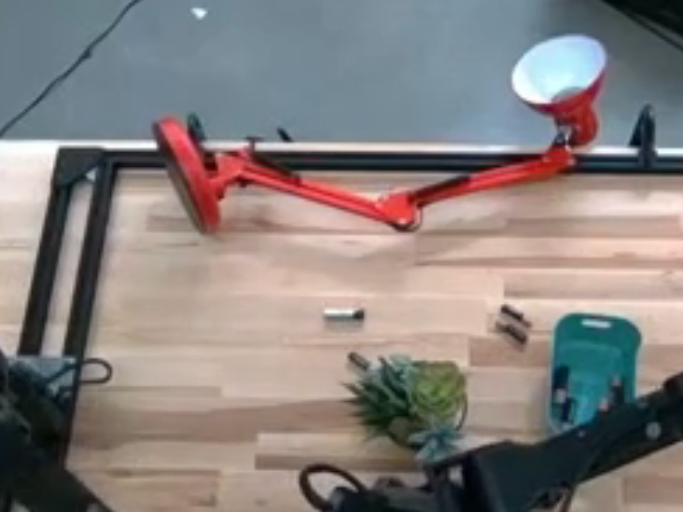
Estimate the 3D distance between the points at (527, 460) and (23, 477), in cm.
39.3
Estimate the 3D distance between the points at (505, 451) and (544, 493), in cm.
4.8
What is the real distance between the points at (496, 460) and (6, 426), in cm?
38.4
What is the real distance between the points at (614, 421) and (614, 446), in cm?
2.0
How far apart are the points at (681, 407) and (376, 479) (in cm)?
35.1
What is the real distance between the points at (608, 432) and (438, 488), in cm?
15.6
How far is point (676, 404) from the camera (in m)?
0.692
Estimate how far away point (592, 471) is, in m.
0.717
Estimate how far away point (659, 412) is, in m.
0.697
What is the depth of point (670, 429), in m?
0.690
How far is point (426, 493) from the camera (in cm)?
77.2
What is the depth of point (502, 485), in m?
0.746
